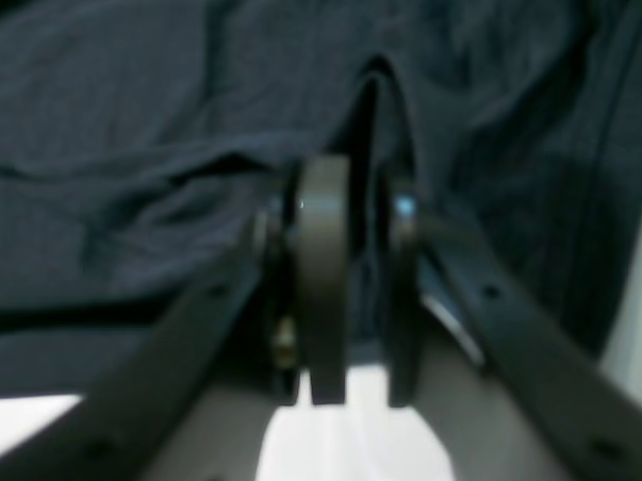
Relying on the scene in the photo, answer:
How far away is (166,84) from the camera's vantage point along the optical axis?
0.224 metres

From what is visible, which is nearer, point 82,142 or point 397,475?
point 397,475

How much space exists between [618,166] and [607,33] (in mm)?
44

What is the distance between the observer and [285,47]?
21.4cm

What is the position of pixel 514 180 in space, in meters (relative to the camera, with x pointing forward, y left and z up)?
(0.176, -0.060, 0.018)

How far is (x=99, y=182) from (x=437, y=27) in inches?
4.93

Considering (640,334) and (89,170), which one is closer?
(640,334)

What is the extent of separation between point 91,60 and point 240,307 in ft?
0.636

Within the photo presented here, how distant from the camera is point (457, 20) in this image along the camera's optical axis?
0.196 m

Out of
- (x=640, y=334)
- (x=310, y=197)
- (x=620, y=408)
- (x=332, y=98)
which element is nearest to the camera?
(x=620, y=408)

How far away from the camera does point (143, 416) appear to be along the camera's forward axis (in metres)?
0.062

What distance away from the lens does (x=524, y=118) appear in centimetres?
17.9

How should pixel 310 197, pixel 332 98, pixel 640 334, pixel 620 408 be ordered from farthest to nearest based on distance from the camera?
pixel 332 98
pixel 640 334
pixel 310 197
pixel 620 408

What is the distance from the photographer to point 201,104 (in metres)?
0.216

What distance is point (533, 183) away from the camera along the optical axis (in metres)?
0.175

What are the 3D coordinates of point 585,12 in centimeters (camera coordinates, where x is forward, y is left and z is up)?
(18.3, -8.5, 7.3)

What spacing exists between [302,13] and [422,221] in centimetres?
14.7

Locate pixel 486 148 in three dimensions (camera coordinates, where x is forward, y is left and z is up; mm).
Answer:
(178, -51, 28)

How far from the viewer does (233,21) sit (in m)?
0.225

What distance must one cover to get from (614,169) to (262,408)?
131 millimetres

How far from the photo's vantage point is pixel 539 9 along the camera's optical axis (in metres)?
0.187

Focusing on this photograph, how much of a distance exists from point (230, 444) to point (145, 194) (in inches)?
5.22

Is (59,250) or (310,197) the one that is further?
(59,250)
